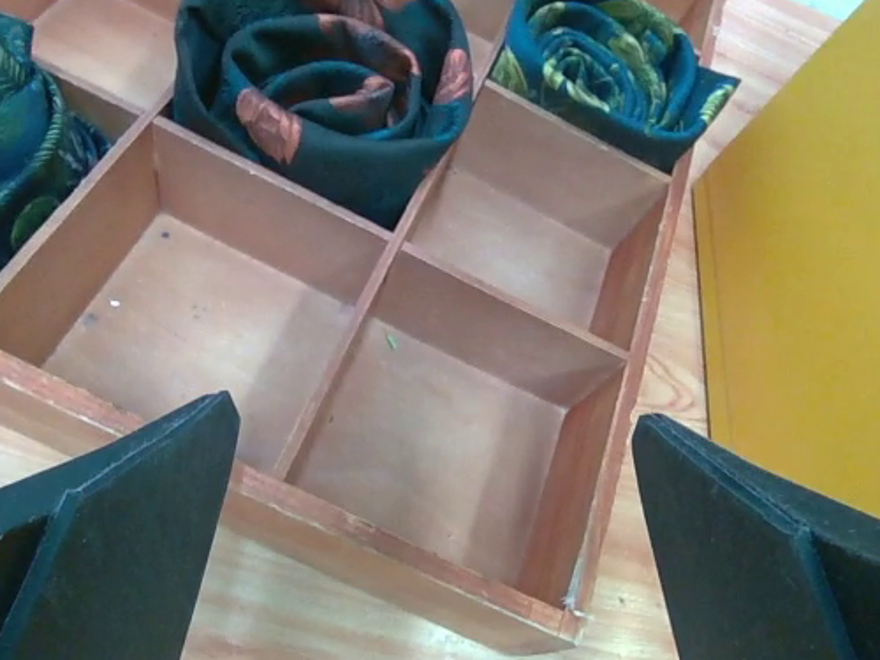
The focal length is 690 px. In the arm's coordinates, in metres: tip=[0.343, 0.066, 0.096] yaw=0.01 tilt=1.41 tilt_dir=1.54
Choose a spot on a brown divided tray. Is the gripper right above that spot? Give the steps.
Brown divided tray: pixel (432, 377)
Going straight down, the gripper lands at: (365, 520)
Gap right in the image ≈ 0.021 m
Gap up in the image ≈ 0.053 m
Image right, in the arm's axes = (cos(yaw), sin(yaw)) = (cos(0.01), sin(0.01)) = (1.000, 0.010)
Image up, in the arm's axes = (-sin(yaw), cos(yaw)) = (-0.010, 1.000)
Move = gap right × image right + gap up × image up = 0.021 × (1.000, 0.010) + 0.053 × (-0.010, 1.000) = (0.020, 0.053) m
New position = tip + move = (0.343, 0.066) + (0.020, 0.053) = (0.363, 0.119) m
Length of the move = √(0.020² + 0.053²) = 0.057 m
Lined up (within 0.02 m)? 0.057 ≥ 0.02, so no
